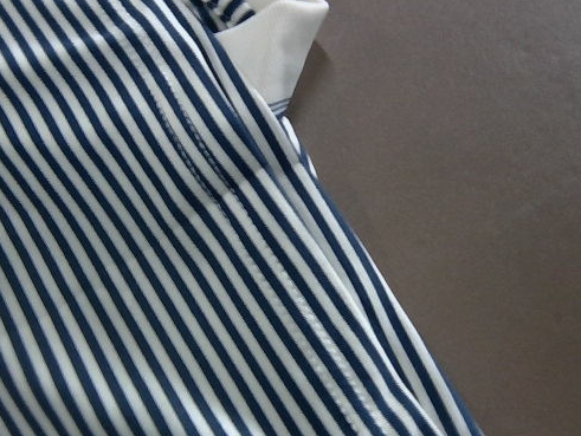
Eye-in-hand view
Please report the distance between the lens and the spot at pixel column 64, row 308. about 6.4in
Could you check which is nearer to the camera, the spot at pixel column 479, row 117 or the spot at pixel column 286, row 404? the spot at pixel column 286, row 404
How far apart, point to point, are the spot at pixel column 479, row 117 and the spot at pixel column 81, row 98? about 5.3in
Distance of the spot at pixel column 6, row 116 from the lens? about 6.9in
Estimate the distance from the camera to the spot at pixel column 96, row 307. about 6.5in
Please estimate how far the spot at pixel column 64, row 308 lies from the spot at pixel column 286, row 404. about 2.8in
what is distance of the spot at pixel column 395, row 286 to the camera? about 6.8in
